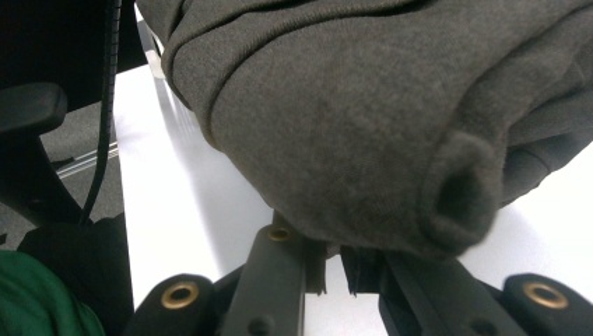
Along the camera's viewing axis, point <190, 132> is 14.6 inches out.
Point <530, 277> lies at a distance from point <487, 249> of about 8.4 inches.
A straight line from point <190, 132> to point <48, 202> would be 10.5 inches long.
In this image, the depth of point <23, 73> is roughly 44.5 inches.
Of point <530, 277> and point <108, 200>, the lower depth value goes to point <530, 277>.
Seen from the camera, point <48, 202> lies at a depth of 17.5 inches.
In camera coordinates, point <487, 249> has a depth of 9.5 inches.
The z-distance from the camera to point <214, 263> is 10.4 inches.
